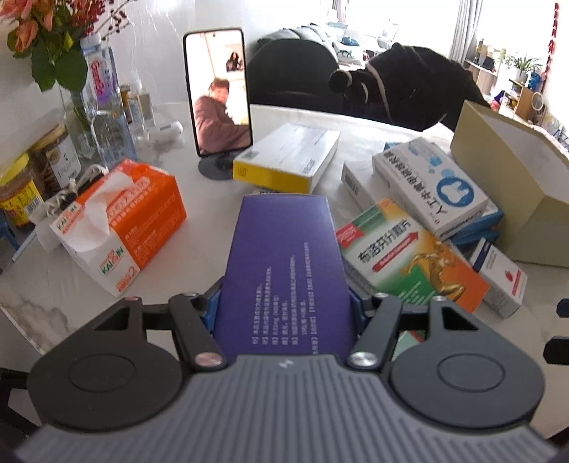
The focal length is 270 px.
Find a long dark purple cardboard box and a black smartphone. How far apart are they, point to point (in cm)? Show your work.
Long dark purple cardboard box: pixel (285, 298), depth ~ 11.1 cm
Black smartphone: pixel (214, 55), depth ~ 26.7 cm
Offset across the image ~ 24.8 cm
Depth offset = 26.7 - 11.1 = 15.6 cm
Total distance = sqrt(offset across the image**2 + depth offset**2) = sqrt(24.8**2 + 15.6**2) = 29.3 cm
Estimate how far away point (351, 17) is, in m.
3.217
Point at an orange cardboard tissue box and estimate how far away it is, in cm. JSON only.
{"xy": [113, 229], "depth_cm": 20.0}
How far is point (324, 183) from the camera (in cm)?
36.1
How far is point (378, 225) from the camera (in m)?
0.242
